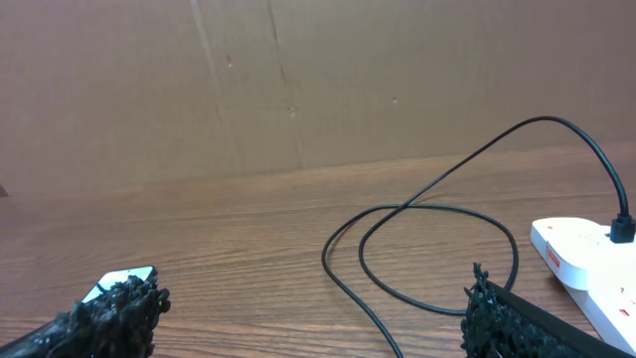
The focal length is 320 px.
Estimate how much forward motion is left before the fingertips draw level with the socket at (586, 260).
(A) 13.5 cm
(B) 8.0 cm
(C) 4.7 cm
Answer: A
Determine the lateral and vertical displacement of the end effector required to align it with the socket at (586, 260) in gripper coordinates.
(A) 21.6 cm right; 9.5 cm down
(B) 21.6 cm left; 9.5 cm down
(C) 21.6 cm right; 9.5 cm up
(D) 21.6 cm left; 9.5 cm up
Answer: A
